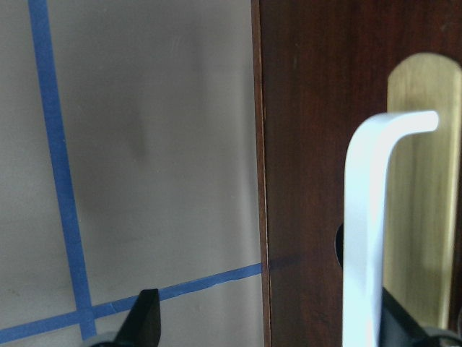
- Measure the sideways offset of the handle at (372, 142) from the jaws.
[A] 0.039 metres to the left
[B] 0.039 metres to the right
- [B]
